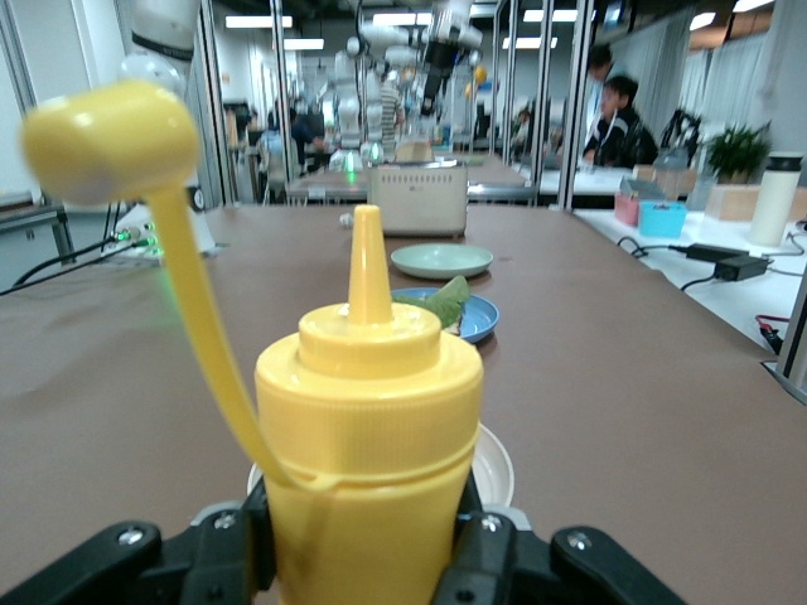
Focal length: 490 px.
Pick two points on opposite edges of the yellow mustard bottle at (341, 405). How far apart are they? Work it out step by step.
Physical span ≈ 4.8 cm
Edges: (259, 405), (479, 405)
Apparent span = 479 - 259 = 220 px
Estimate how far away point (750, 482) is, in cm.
39.0
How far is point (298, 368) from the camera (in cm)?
10.6
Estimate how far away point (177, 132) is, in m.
0.070
